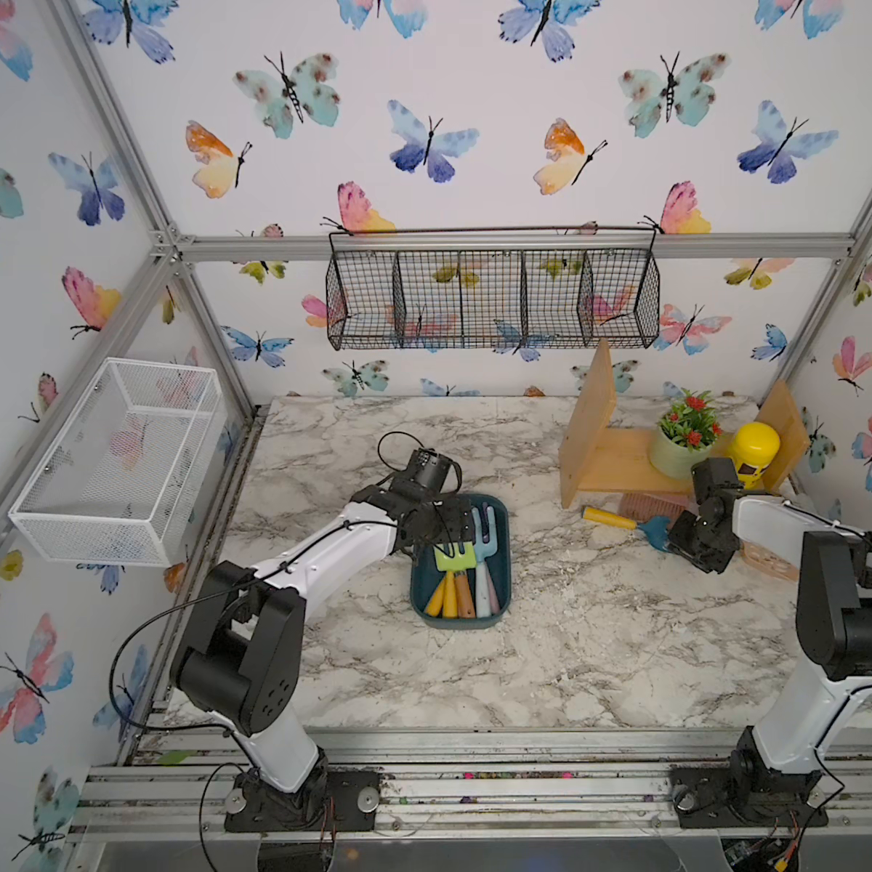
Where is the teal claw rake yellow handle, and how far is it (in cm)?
(450, 583), 92.0 cm
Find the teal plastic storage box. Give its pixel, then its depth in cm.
(425, 575), 95.8 cm
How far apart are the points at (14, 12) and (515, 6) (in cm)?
61.7
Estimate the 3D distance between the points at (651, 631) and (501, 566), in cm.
26.9
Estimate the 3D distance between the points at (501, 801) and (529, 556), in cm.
38.2
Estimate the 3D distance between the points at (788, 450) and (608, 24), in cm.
69.0
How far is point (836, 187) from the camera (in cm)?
90.2
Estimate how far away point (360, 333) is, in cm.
99.6
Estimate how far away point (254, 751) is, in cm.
54.2
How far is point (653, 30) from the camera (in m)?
0.746
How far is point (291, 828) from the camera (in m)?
0.720
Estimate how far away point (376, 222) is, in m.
0.952
